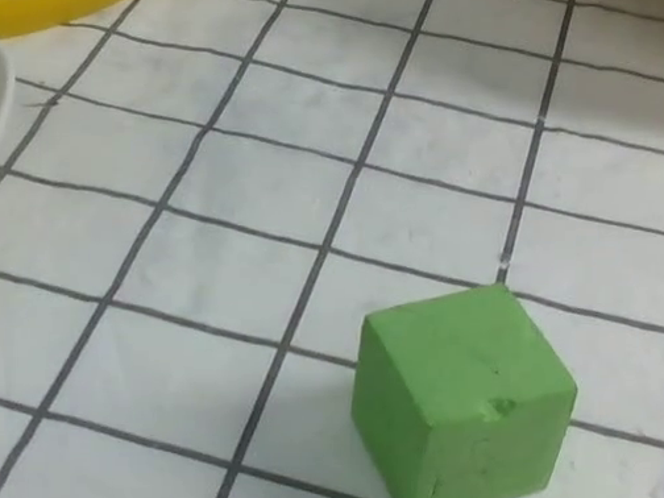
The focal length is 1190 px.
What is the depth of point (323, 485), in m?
0.266
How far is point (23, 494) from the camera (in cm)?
26.1
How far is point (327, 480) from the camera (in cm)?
26.7
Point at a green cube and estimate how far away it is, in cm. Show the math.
Location: (465, 390)
Edges: (357, 428), (568, 371)
Apparent size = sqrt((568 - 357)^2 + (428 - 371)^2) = 219 px
Actual size ≈ 4.9 cm
Depth = focal length * actual size / apparent size = 1190 * 4.9 / 219 = 26.6 cm
